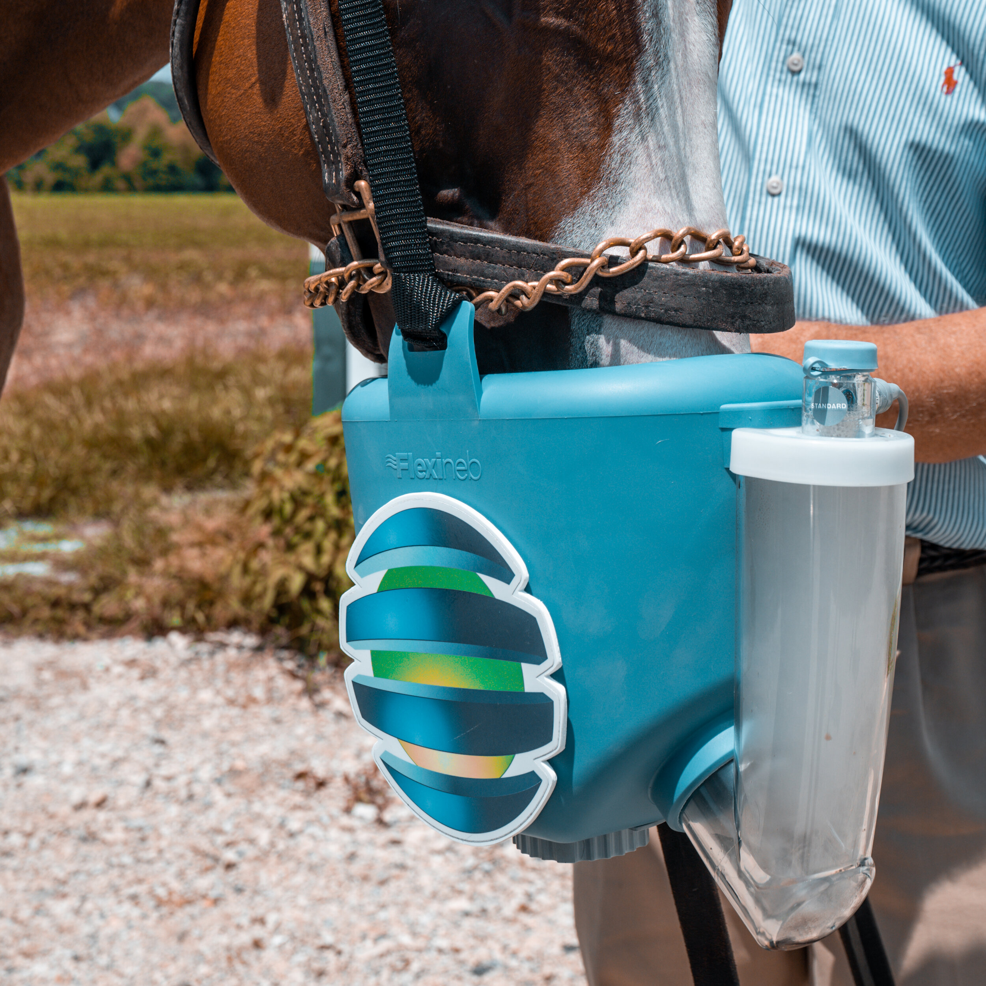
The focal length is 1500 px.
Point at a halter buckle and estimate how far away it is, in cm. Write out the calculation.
Location: (355, 216)
Endpoints: (357, 259), (360, 178)
Size in the image = sqrt((360 - 357)**2 + (259 - 178)**2) = 81 px
True size ~ 4.3 cm
Depth = focal length * true size / size in the image = 1500 * 4.3 / 81 = 79.6 cm
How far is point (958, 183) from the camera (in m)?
0.992
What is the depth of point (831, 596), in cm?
67.2
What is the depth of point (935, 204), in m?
1.004
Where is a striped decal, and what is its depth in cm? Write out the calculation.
Location: (452, 667)
Endpoints: (408, 496), (497, 839)
Size in the image = sqrt((497 - 408)**2 + (839 - 496)**2) = 354 px
True size ~ 18.0 cm
Depth = focal length * true size / size in the image = 1500 * 18.0 / 354 = 76.3 cm
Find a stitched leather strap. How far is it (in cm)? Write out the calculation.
Location: (626, 290)
Endpoints: (431, 249), (792, 310)
Size in the image = sqrt((792 - 431)**2 + (310 - 249)**2) = 366 px
True size ~ 18.4 cm
Depth = focal length * true size / size in the image = 1500 * 18.4 / 366 = 75.4 cm
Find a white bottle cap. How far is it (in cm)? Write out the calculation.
Location: (822, 458)
Endpoints: (730, 454), (913, 462)
Size in the image = sqrt((913 - 730)**2 + (462 - 454)**2) = 183 px
True size ~ 8.0 cm
Depth = focal length * true size / size in the image = 1500 * 8.0 / 183 = 65.6 cm
